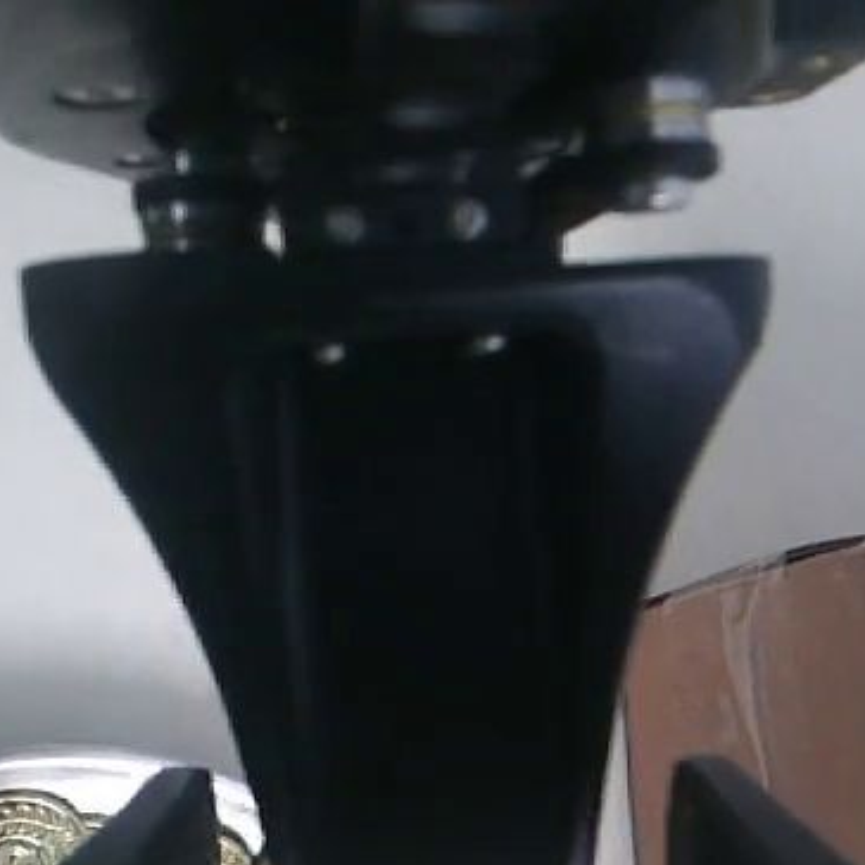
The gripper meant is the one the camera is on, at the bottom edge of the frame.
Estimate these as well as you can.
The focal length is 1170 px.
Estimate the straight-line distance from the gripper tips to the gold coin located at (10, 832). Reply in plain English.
The distance separating the gold coin located at (10, 832) from the fingertips is 0.164 m.

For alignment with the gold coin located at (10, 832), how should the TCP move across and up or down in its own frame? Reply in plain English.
To center the gold coin located at (10, 832) on the tool axis, the gripper moves 0.090 m to the left and 0.076 m down.

